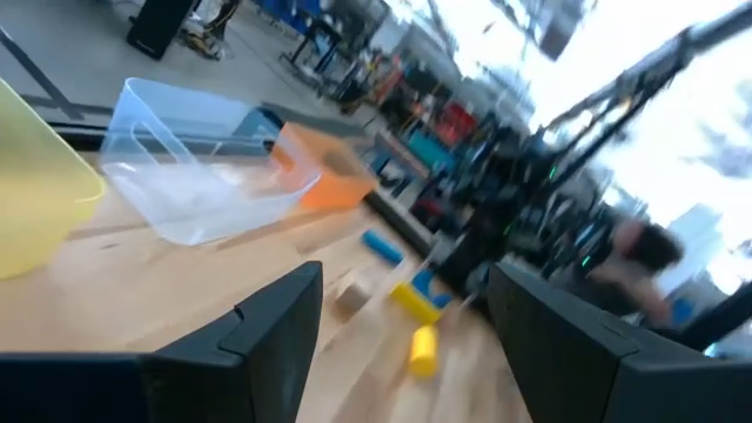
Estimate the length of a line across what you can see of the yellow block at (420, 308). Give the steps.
Real span ≈ 7.3 cm
Endpoints: (396, 287), (435, 321)
Span in pixels = sqrt((435 - 396)^2 + (321 - 287)^2) = 52 px
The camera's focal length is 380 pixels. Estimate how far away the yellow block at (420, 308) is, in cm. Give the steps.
Depth = focal length * real span / span in pixels = 380 * 7.3 / 52 = 53.3 cm
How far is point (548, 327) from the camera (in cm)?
7.9
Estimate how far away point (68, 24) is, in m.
2.33
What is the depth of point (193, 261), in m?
0.33
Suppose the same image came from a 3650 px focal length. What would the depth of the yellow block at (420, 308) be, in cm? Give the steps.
Depth = focal length * real span / span in pixels = 3650 * 7.3 / 52 = 512.4 cm
